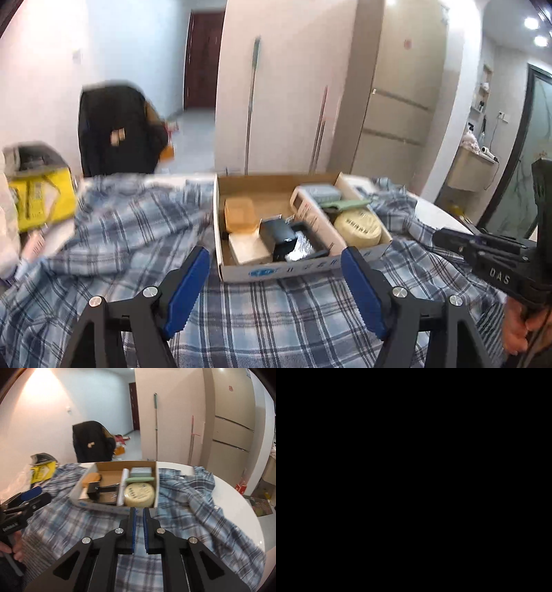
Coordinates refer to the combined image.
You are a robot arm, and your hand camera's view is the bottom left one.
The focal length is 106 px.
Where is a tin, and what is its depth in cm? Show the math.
Location: (139, 494)
Edge pixels: (124, 495), (154, 495)
Apparent size = 154 − 124 = 30 px
Physical size ≈ 6.8 cm
Depth = focal length × physical size / apparent size = 106 × 6.8 / 30 = 24.0 cm
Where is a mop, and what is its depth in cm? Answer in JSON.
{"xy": [156, 428], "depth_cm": 135.3}
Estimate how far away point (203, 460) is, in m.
1.147
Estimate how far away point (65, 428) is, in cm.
140.0
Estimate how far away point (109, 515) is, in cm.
24.9
